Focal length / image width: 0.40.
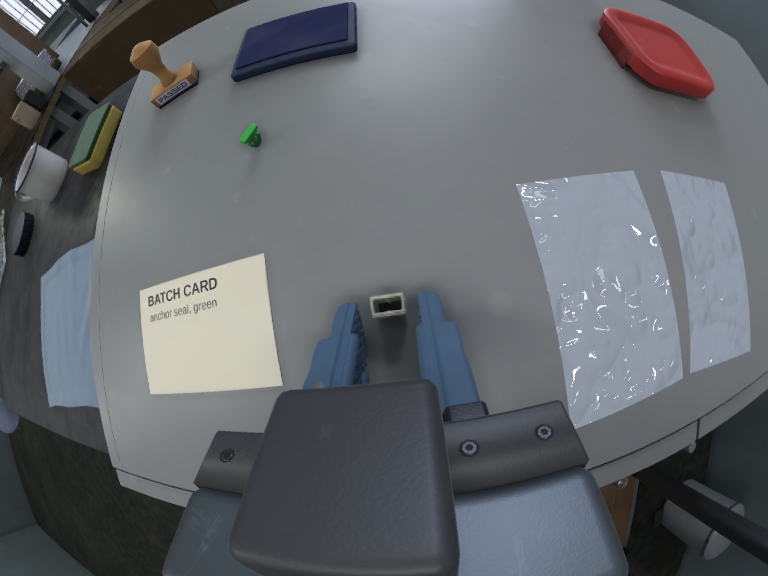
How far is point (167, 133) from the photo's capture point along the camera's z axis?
21.1 centimetres

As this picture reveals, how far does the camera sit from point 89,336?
0.238m

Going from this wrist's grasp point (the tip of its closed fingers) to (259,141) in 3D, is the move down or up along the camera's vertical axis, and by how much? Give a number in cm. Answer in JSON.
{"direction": "up", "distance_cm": 12.0}

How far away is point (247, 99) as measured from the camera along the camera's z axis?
202mm

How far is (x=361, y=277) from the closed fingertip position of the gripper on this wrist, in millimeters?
31

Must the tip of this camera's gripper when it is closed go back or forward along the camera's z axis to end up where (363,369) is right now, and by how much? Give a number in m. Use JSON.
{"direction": "back", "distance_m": 0.018}

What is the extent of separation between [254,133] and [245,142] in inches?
0.41

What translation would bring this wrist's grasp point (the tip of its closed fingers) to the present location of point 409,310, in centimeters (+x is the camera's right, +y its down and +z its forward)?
(1.0, -0.4, 0.9)

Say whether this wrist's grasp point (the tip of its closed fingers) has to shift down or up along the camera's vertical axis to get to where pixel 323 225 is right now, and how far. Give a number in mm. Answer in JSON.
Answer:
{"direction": "up", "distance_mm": 53}

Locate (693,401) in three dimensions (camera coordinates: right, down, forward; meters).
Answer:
(0.223, 0.082, 0.133)

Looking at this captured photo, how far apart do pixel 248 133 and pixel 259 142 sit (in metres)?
0.015

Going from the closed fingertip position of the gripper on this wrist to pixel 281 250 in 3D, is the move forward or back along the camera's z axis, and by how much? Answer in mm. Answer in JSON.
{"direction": "forward", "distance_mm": 22}

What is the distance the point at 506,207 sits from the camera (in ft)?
0.548

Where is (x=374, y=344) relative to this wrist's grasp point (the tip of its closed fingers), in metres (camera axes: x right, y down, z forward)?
(-0.009, 0.014, 0.009)

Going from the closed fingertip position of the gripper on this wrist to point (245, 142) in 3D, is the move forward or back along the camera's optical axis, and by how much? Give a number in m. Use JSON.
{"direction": "forward", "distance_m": 0.020}

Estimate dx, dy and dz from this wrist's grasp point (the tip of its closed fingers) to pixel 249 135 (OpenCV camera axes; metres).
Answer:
(-0.094, -0.118, 0.020)

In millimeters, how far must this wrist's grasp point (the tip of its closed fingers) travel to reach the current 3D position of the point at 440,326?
42

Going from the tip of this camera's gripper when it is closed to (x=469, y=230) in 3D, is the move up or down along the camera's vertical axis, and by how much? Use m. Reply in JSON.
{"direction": "up", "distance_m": 0.049}

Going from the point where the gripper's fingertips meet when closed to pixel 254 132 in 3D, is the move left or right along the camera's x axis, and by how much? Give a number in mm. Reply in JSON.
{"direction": "left", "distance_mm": 91}
